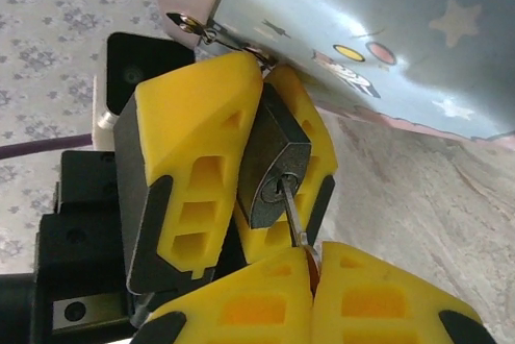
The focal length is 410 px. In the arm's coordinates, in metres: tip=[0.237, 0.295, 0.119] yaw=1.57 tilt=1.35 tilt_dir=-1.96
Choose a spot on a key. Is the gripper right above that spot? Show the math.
Key: pixel (294, 215)
Spot straight below the gripper: right of the image
Error right in the image ≈ -0.012 m
Error up in the image ≈ 0.008 m
Image right, in the arm's axes = (cos(yaw), sin(yaw)) = (cos(1.57), sin(1.57)) = (0.001, 1.000)
Image up, in the arm's axes = (-sin(yaw), cos(yaw)) = (-1.000, 0.001)
Move = error right * image right + error up * image up = -0.012 * (0.001, 1.000) + 0.008 * (-1.000, 0.001) = (-0.008, -0.012) m
New position = tip + move = (0.237, 0.295) + (-0.008, -0.012) = (0.229, 0.283) m
Length of the move = sqrt((-0.008)^2 + (-0.012)^2) = 0.014 m
Lined up (within 0.02 m)? 0.014 < 0.02, so yes
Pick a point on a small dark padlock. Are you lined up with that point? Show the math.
Small dark padlock: pixel (268, 155)
Spot straight below the gripper: right of the image
Error right in the image ≈ -0.016 m
Error up in the image ≈ 0.023 m
Image right, in the arm's axes = (cos(yaw), sin(yaw)) = (cos(1.57), sin(1.57)) = (0.001, 1.000)
Image up, in the arm's axes = (-sin(yaw), cos(yaw)) = (-1.000, 0.001)
Move = error right * image right + error up * image up = -0.016 * (0.001, 1.000) + 0.023 * (-1.000, 0.001) = (-0.023, -0.016) m
New position = tip + move = (0.237, 0.295) + (-0.023, -0.016) = (0.214, 0.279) m
Length of the move = sqrt((-0.023)^2 + (-0.016)^2) = 0.028 m
Lined up (within 0.02 m)? 0.028 >= 0.02, so no
